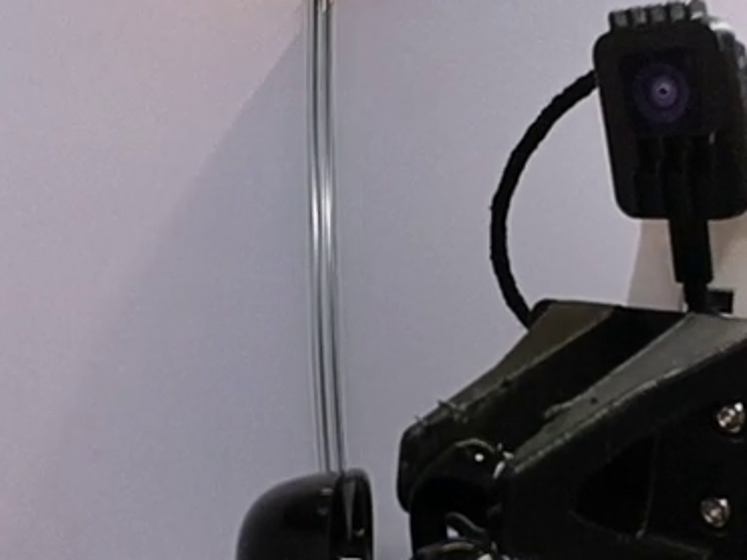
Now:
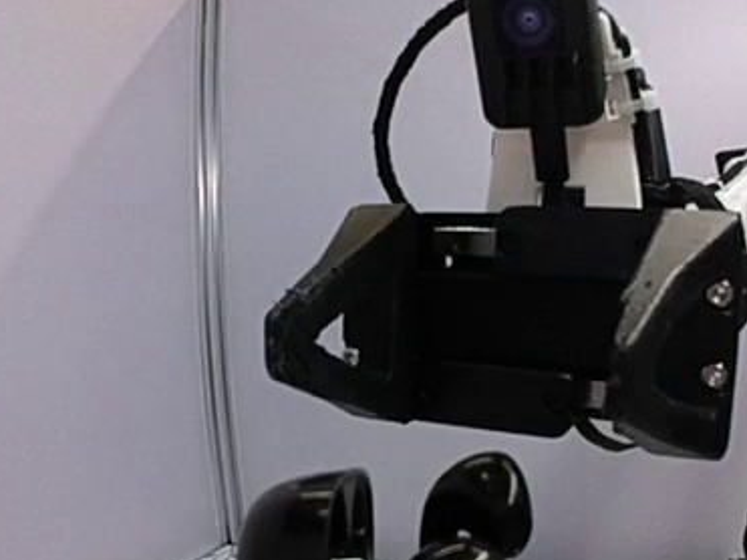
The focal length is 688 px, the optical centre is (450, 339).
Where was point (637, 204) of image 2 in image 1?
moved
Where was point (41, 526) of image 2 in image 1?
[151, 540]
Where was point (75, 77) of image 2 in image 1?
[191, 107]
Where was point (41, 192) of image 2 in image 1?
[159, 218]
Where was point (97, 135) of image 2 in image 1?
[213, 164]
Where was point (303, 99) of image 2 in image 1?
[415, 130]
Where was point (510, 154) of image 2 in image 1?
moved
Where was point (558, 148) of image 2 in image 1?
moved
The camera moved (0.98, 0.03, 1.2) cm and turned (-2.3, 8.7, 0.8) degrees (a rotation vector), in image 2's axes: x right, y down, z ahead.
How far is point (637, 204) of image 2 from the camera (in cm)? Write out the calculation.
Same point in image 1: it moved, so can't triangulate
Depth by eye ~ 21.2 cm
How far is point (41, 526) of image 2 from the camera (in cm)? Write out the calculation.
Same point in image 1: (151, 540)
Lens distortion: too large to triangulate
Depth by eye ~ 67.8 cm
